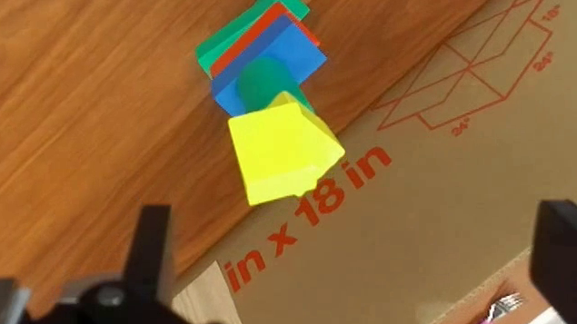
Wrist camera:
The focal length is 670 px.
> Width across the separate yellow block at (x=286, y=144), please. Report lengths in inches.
Something like 1.5 inches.
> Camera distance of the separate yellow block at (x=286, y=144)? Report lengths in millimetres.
268 millimetres, roughly.
